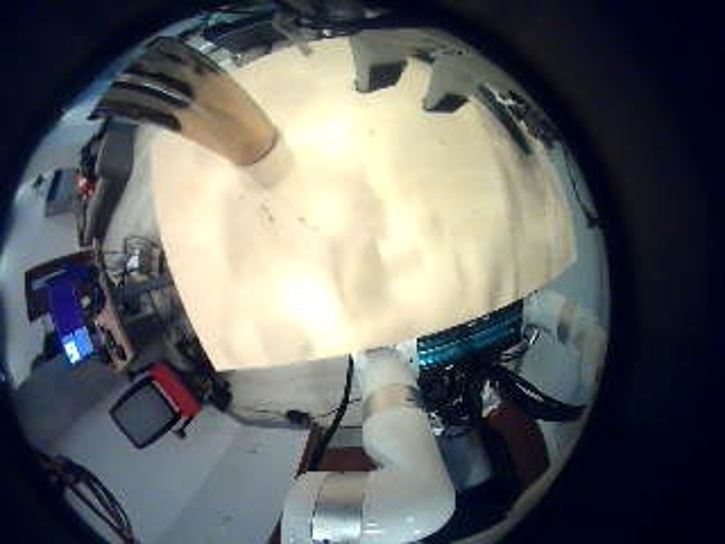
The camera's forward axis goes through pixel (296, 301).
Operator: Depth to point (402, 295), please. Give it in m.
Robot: 0.246 metres
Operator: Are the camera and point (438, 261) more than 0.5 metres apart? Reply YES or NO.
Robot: NO
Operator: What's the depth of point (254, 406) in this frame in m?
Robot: 1.484 metres
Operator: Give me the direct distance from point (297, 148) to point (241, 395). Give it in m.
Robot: 1.820 metres
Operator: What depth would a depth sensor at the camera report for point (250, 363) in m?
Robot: 0.374 metres
